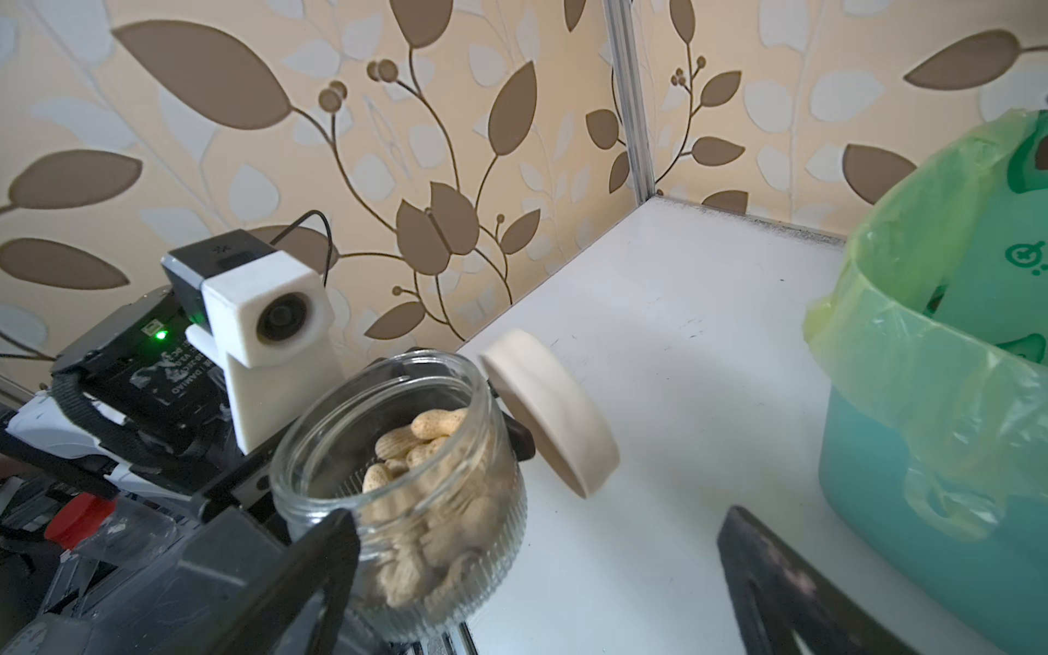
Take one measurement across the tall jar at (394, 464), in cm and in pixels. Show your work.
Real span ≈ 11.0 cm
Opposite edges: (332, 391), (497, 585)
Apparent span = √((497 - 332)² + (585 - 391)²) = 255 px
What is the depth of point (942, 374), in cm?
15.9
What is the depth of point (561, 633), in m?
0.348
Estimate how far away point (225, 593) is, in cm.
12.6
